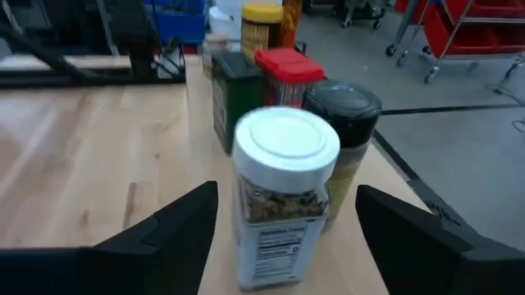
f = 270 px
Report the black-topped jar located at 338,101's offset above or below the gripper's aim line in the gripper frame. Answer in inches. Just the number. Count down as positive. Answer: -1.2
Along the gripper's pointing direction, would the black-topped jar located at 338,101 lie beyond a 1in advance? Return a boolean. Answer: true
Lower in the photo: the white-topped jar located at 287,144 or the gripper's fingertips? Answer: the gripper's fingertips
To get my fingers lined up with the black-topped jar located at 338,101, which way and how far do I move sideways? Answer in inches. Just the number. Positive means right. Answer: 1.2
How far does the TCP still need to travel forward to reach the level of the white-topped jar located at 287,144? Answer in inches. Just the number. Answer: 0.2
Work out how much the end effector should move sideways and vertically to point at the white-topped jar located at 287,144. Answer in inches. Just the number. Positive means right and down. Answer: [0.0, -0.8]
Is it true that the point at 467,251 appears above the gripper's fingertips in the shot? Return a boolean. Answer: false
